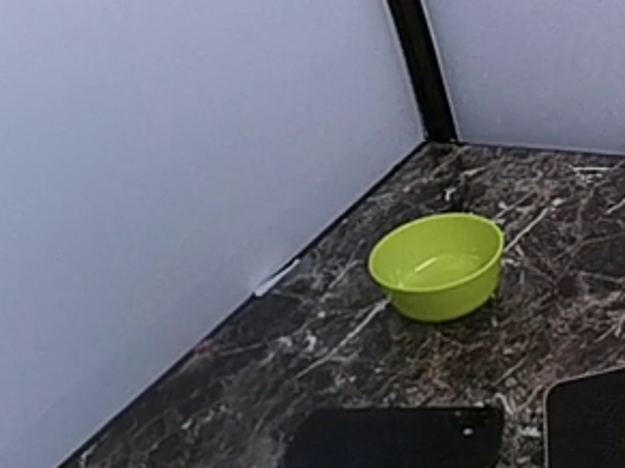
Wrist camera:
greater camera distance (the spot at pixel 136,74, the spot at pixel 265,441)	spot at pixel 136,74
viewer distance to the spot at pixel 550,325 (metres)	0.556
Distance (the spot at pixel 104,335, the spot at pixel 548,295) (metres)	0.385
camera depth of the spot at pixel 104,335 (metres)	0.632
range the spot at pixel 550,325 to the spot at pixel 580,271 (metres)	0.074
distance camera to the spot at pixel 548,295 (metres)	0.588
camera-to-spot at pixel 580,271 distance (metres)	0.602
